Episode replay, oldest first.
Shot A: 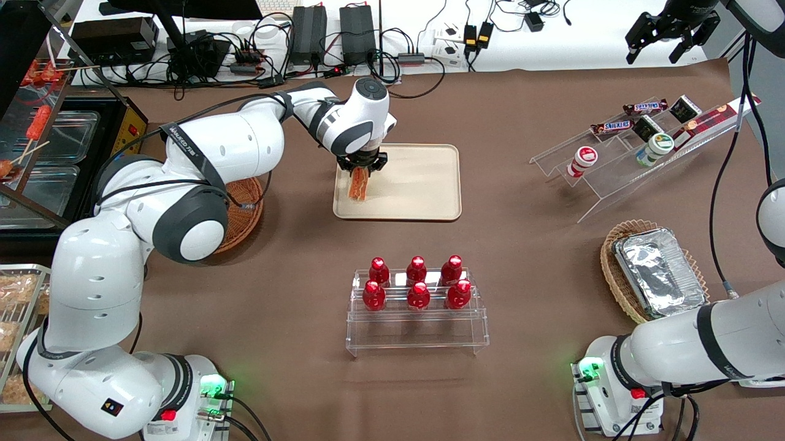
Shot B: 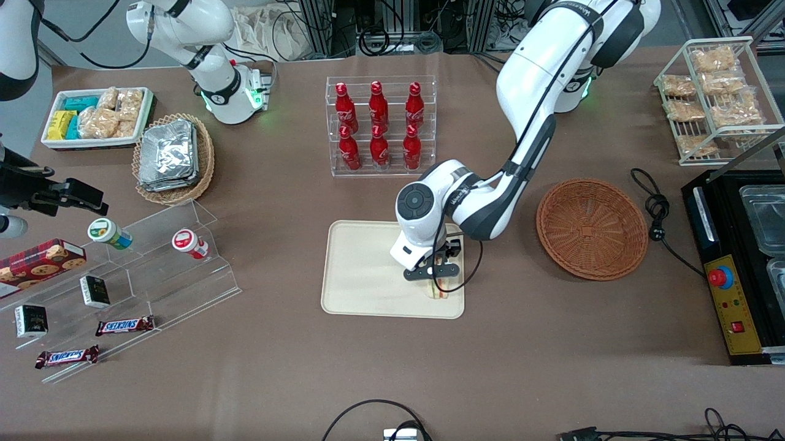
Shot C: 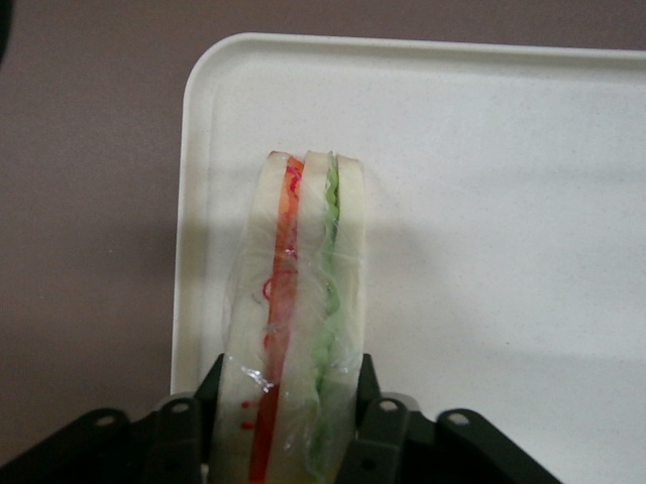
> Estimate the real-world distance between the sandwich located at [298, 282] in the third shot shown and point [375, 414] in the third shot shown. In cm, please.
Close to 5.7 cm.
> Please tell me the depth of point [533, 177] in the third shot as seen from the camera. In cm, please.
Roughly 18.7 cm.
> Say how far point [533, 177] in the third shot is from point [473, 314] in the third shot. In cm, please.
Straight line: 7.3 cm.
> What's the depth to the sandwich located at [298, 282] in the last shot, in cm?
15.0 cm.
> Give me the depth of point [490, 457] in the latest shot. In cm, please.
Looks like 9.2 cm.
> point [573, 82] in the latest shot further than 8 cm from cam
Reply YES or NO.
YES
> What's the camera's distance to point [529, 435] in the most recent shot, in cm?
20.3 cm from the camera.
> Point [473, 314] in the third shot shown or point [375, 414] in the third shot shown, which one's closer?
I'd say point [375, 414] in the third shot shown.
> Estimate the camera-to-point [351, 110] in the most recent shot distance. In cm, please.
19.6 cm or so.
